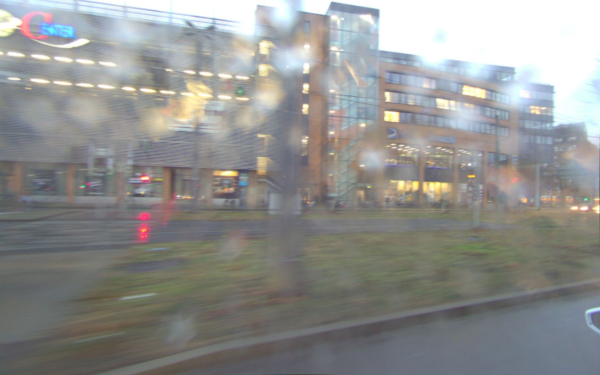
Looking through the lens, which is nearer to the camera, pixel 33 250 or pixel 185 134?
pixel 33 250

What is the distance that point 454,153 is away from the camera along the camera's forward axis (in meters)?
55.8

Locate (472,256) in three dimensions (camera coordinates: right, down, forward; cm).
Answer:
(398, 150, 721)

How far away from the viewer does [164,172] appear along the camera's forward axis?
39.1 meters

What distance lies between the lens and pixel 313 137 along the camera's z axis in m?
48.8

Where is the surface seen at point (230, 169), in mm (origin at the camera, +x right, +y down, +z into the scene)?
(-9538, -2550, 40902)

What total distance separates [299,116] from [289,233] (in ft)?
5.05

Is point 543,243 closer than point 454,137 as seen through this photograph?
Yes

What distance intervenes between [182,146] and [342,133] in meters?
23.3

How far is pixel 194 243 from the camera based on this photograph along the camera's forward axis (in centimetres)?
832

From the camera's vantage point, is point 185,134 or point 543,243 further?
point 185,134

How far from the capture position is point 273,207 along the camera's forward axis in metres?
21.4

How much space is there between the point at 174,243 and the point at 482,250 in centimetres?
801

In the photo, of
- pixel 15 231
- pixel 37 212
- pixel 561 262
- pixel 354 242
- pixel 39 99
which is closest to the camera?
pixel 561 262

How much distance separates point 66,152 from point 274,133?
2490 centimetres

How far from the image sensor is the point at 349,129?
4641cm

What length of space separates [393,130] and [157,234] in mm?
47689

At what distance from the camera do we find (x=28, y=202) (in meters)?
30.1

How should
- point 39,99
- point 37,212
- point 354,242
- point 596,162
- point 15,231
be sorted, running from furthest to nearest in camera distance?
point 596,162 → point 39,99 → point 37,212 → point 15,231 → point 354,242

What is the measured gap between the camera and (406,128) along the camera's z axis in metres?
52.6

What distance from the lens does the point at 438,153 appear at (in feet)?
91.8

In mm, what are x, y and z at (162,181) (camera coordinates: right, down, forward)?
(-17796, -1021, 39036)

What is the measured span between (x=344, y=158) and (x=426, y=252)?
4125cm
